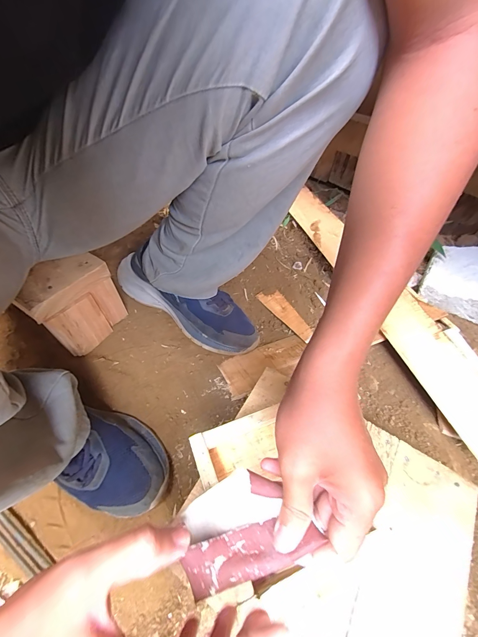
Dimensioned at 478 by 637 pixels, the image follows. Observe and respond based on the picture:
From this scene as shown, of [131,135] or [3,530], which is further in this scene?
[3,530]

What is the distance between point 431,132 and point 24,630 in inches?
14.08

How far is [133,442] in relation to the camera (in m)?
0.375

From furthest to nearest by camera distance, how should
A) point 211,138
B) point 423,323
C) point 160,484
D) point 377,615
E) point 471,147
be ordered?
1. point 423,323
2. point 160,484
3. point 377,615
4. point 211,138
5. point 471,147

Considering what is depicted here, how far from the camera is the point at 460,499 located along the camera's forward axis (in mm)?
310

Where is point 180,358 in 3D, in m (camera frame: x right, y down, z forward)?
(-0.099, 0.068, 0.488)

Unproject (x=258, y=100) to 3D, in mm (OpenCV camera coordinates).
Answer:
(14, -154, 205)

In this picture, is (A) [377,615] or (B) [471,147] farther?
(A) [377,615]

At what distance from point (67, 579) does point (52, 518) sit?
334mm

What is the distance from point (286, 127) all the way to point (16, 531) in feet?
1.875

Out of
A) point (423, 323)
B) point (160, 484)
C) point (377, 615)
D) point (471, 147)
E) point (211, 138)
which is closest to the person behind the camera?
point (471, 147)

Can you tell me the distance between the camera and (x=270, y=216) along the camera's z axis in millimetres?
364

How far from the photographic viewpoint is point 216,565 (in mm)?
203

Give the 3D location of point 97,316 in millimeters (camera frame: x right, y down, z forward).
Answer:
(-220, -3, 453)

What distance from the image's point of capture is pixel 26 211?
31.3 cm

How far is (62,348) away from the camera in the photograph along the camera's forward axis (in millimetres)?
474

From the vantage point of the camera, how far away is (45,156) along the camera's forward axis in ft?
0.950

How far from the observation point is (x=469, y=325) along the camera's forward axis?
632 mm

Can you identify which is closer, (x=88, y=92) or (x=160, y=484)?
(x=88, y=92)

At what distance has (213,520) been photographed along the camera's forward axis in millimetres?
232

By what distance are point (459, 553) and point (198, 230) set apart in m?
0.437

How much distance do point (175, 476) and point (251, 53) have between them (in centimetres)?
44.7

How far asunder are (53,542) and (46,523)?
1.02 inches
